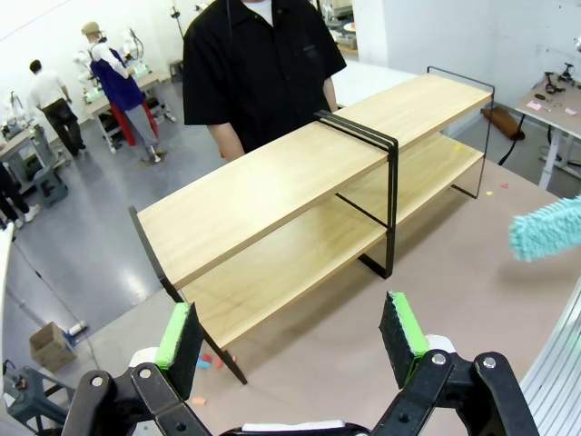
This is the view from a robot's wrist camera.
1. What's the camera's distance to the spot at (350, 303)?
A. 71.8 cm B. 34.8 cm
A
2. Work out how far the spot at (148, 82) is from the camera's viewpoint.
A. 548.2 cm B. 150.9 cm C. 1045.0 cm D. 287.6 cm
D
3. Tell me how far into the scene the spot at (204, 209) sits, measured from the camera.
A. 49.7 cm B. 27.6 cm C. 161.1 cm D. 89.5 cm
A
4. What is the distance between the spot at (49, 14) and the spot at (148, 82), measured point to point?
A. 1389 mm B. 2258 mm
B
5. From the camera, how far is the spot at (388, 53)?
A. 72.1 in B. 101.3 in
A
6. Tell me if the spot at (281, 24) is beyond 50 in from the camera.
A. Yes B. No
B
